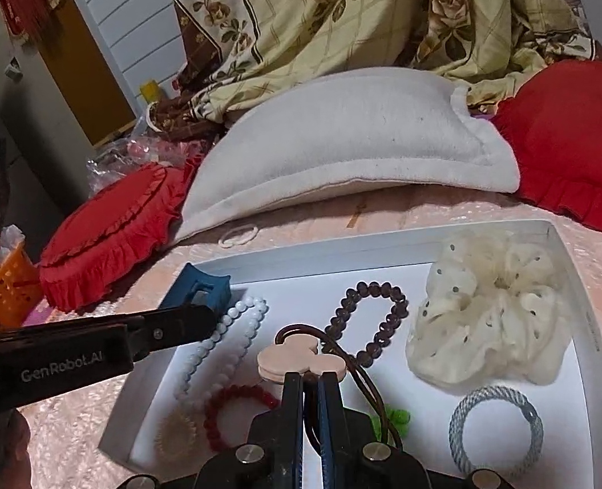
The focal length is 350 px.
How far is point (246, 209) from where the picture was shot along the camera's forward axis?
401 millimetres

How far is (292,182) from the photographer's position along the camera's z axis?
368 mm

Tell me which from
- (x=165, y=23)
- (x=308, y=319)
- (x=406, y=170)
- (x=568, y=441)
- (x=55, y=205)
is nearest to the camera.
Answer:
(x=568, y=441)

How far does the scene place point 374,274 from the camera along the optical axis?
0.960 feet

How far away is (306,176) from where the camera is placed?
1.182ft

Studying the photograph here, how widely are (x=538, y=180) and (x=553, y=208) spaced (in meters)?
0.04

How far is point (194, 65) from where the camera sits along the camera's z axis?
89.5 cm

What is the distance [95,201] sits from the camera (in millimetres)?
539

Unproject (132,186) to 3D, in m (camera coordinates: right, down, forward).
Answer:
(-0.267, -0.100, 0.512)

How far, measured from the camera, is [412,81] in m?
0.39

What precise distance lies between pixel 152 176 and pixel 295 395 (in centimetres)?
48.3

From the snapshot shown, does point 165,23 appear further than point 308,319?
Yes

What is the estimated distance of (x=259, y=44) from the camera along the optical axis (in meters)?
0.84

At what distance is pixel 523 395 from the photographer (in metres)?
0.16

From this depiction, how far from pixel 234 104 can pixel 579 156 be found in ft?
2.39

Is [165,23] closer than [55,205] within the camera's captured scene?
Yes

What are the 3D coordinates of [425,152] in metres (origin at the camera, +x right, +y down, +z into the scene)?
(0.116, -0.089, 0.308)

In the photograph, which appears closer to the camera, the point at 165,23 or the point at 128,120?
the point at 165,23

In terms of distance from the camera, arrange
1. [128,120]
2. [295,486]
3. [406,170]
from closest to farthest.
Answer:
[295,486] → [406,170] → [128,120]

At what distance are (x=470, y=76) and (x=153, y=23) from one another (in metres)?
1.02

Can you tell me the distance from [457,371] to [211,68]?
3.365 ft

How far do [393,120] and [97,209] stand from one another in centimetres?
46.0

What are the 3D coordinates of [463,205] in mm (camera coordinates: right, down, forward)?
(156, -42, 314)
